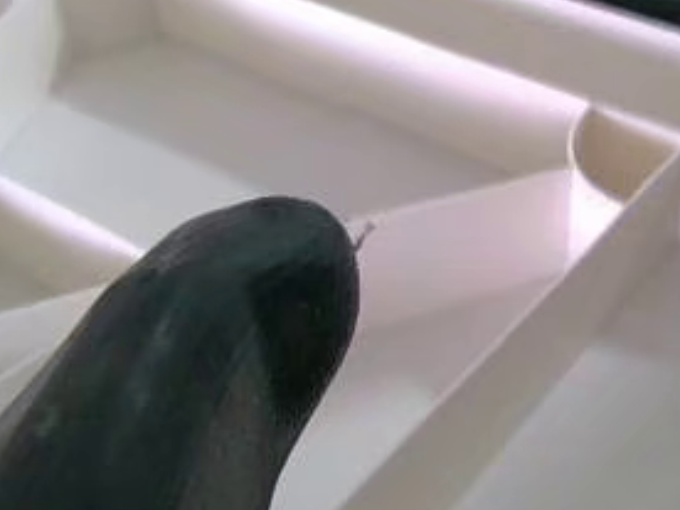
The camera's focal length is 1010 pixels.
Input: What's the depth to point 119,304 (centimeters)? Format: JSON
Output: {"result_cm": 7.6}
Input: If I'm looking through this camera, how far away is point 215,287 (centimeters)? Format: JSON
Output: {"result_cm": 7.8}
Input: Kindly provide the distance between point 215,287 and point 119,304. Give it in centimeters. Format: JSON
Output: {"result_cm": 0.7}
